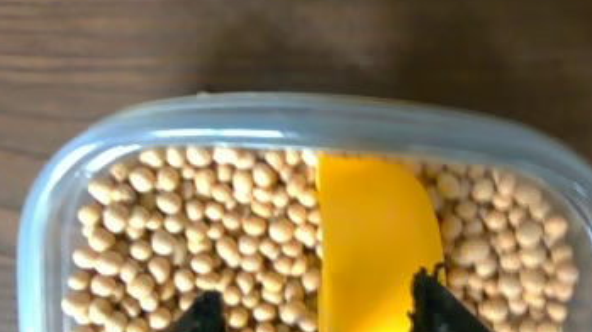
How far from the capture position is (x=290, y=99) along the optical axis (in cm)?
13.7

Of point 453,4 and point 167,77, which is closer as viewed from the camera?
point 453,4

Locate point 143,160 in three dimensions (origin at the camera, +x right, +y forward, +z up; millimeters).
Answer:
(-43, 156, 2)

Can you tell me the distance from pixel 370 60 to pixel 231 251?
0.274ft

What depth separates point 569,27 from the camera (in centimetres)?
18.1

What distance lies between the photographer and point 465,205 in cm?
15.5

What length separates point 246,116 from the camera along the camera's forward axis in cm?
13.7

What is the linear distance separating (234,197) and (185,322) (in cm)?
7.7

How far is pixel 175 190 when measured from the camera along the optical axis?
16.1cm

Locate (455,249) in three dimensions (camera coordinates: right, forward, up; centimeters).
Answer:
(4.6, 15.9, -2.4)

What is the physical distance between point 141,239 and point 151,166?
22 mm

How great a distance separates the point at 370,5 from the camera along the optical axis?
192 millimetres

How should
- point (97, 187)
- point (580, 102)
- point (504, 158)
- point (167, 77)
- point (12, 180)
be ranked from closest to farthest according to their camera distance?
point (504, 158) → point (97, 187) → point (580, 102) → point (167, 77) → point (12, 180)

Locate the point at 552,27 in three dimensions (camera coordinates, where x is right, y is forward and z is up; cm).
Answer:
(8.7, 18.2, 4.7)

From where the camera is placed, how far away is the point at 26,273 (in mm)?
149

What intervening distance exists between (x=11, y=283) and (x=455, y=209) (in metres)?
0.190

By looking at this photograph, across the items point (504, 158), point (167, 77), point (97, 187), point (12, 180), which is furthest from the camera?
point (12, 180)

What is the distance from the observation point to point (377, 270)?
0.437 ft

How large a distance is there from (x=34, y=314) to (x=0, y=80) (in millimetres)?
114

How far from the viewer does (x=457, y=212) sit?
0.514 feet

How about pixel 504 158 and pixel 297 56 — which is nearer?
pixel 504 158

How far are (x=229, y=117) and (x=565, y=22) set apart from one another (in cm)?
12.1

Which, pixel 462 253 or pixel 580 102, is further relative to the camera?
pixel 580 102
